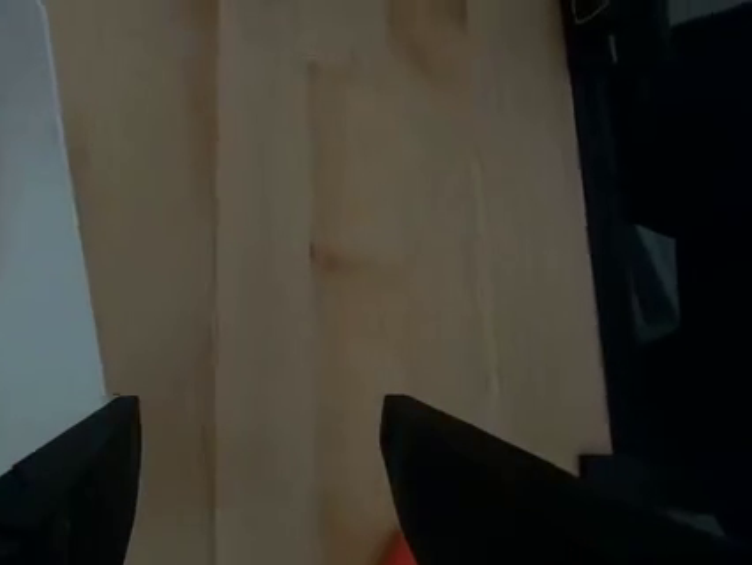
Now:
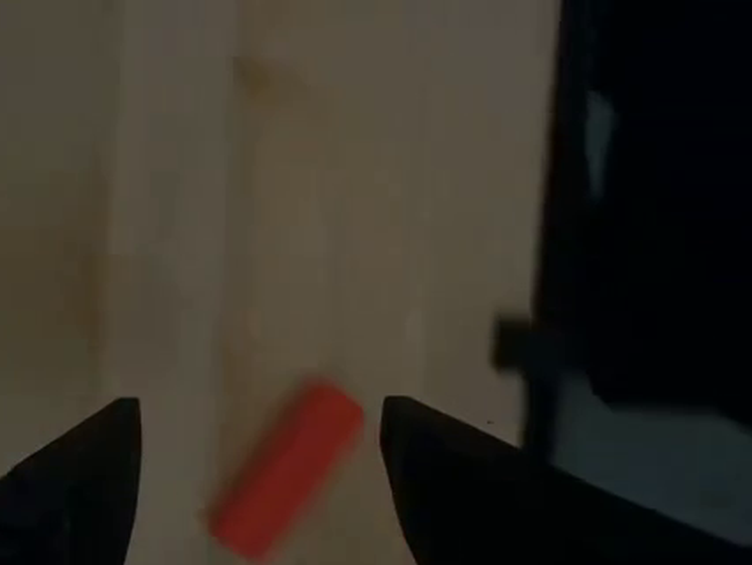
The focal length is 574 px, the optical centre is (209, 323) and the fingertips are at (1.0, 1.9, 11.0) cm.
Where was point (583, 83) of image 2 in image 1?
[617, 225]
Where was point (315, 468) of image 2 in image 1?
out of view
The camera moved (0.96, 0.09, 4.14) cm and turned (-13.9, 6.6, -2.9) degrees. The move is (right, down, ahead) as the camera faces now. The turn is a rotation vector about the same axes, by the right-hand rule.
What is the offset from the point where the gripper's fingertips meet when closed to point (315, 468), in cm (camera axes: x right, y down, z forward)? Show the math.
Same point in image 1: out of view, so can't triangulate
Depth by eye ~ 24.7 cm
Right of the camera = (x - centre x) * depth / focal length = (315 - 209) * 24.7 / 574 = 4.6 cm
Down from the camera = (y - centre y) * depth / focal length = (468 - 323) * 24.7 / 574 = 6.2 cm
Offset = (right, down, depth) - fingertips = (4.6, 6.2, 24.7) - (1.0, 1.9, 11.0) = (3.6, 4.3, 13.7) cm
Would closing now pinch that exact spot? no
